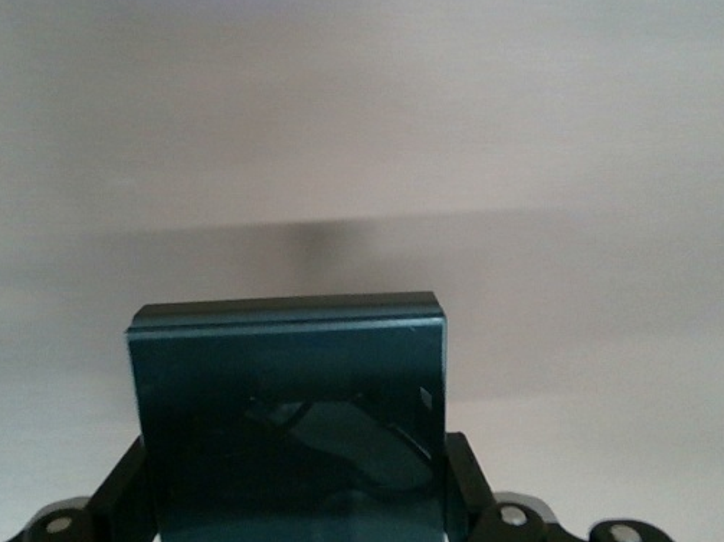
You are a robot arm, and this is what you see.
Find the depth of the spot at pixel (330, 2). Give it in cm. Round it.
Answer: ~15 cm
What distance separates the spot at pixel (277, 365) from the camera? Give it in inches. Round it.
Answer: ~5 in
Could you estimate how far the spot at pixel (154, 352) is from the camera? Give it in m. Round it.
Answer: ~0.12 m
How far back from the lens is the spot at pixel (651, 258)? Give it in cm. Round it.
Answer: ~20 cm
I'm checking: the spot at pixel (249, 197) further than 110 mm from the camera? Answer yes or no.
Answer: yes
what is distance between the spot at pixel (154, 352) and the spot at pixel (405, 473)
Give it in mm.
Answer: ~62 mm
